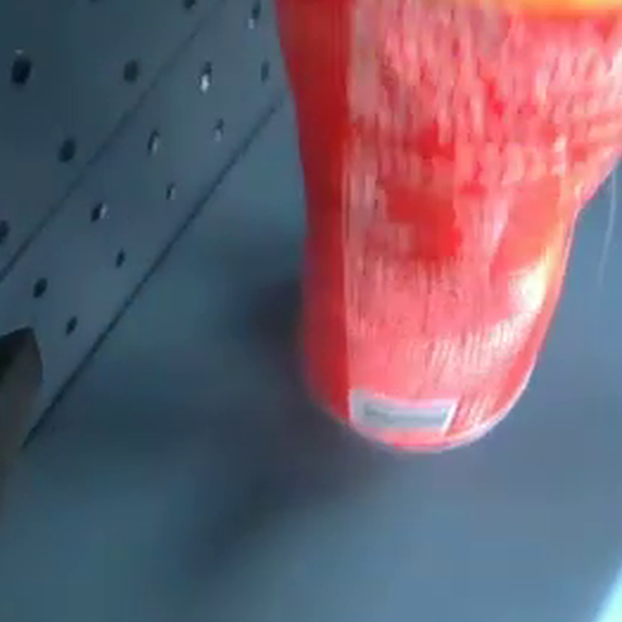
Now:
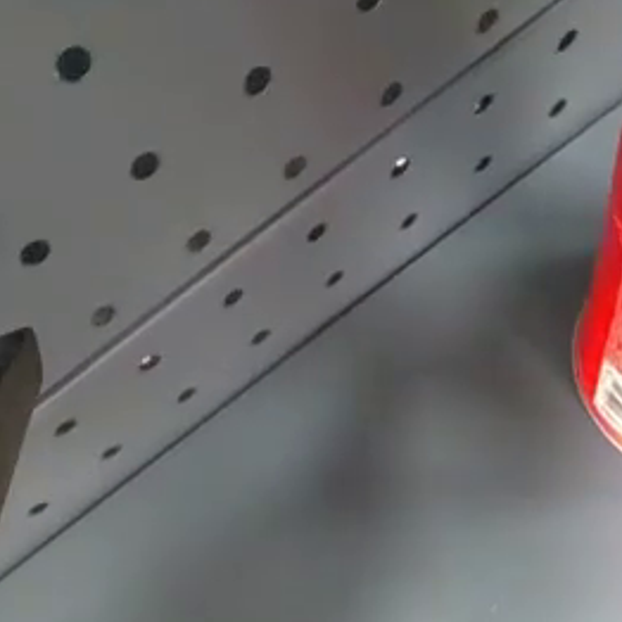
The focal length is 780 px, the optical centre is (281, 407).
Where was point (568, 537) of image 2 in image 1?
[342, 486]
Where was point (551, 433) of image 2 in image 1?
[301, 404]
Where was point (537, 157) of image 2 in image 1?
[215, 175]
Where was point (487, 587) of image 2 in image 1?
[291, 552]
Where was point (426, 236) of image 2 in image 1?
[141, 267]
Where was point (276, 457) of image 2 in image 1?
[68, 506]
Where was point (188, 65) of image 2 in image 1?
out of view
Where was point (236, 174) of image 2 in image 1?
out of view
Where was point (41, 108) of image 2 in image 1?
out of view
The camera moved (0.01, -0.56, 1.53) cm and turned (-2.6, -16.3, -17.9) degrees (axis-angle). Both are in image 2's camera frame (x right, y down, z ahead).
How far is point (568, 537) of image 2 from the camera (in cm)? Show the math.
Match in image 1: (342, 486)
Lens distortion: small
With the camera's turn undone = (342, 486) rotated by (2.6, 16.3, 17.9) degrees = (548, 506)
Parallax in y = 506 − 537 = -31 px
Pixels from centre = 506 − 407 = 99 px
Depth = (focal length × move down − pixels from centre × move ahead) ÷ parallax = (780 × (-0.56) − 99 × 1.53) ÷ (-31) = (-436.8 − 151.47) ÷ (-31) = -588.27 ÷ (-31) = 19.0 cm
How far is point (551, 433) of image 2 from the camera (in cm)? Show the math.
Match in image 1: (301, 404)
Lens distortion: small
With the camera's turn undone = (301, 404) rotated by (2.6, 16.3, 17.9) degrees = (533, 410)
Parallax in y = 410 − 433 = -23 px
Pixels from centre = 410 − 407 = 3 px
Depth = (focal length × move down − pixels from centre × move ahead) ÷ parallax = (780 × (-0.56) − 3 × 1.53) ÷ (-23) = (-436.8 − 4.59) ÷ (-23) = -441.39 ÷ (-23) = 19.2 cm
